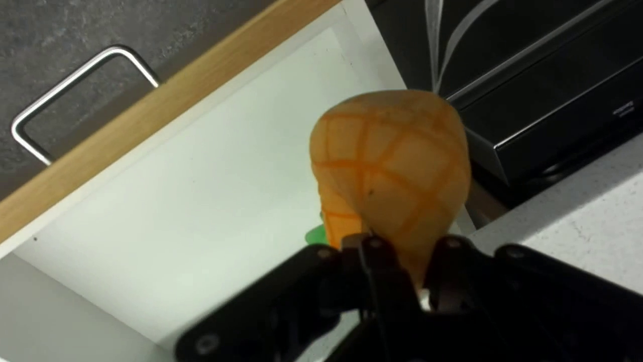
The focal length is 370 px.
depth at the surface at [195, 16] - 903 mm.
the surface at [36, 46] to the surface at [218, 94] depth separation - 653 mm.
the surface at [66, 199] camera depth - 219 mm.
the surface at [213, 298] camera distance - 430 mm.
the surface at [353, 238] or the surface at [146, 302] farther away - The surface at [146, 302].
